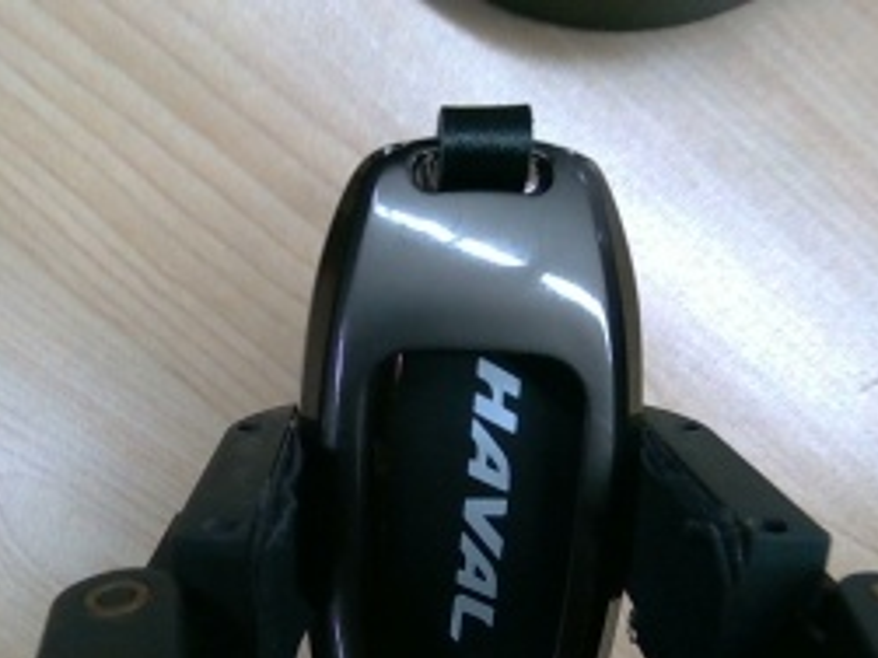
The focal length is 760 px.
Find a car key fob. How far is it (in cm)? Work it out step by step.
Location: (470, 369)
Edges: (309, 467), (624, 467)
Span in the image = 624 - 309 = 315 px
Actual span: about 3.6 cm
Depth = focal length * actual span / span in the image = 760 * 3.6 / 315 = 8.7 cm
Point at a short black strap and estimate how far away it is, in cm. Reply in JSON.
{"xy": [484, 134], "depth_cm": 8.0}
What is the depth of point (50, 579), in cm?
21.7
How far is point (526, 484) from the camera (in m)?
0.086
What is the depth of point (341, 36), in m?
0.195
